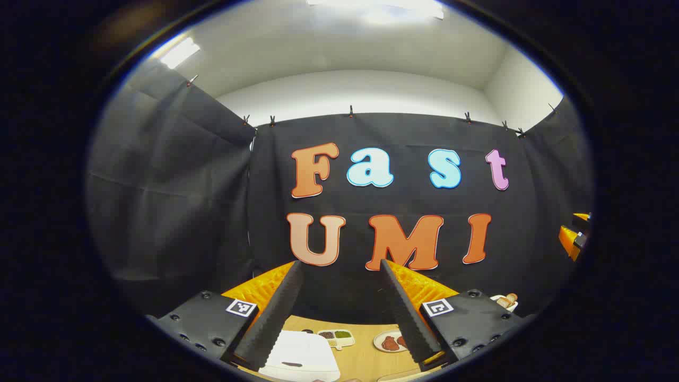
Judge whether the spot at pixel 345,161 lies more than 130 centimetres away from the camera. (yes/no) no
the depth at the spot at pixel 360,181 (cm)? Close to 80.6 centimetres.
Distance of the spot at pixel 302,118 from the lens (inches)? That's 41.7 inches.
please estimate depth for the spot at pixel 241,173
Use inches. About 38.3 inches from the camera.
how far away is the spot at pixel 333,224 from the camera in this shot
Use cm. Somewhere near 80.0 centimetres.
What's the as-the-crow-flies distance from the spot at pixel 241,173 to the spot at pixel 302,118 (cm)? approx 59.6 centimetres
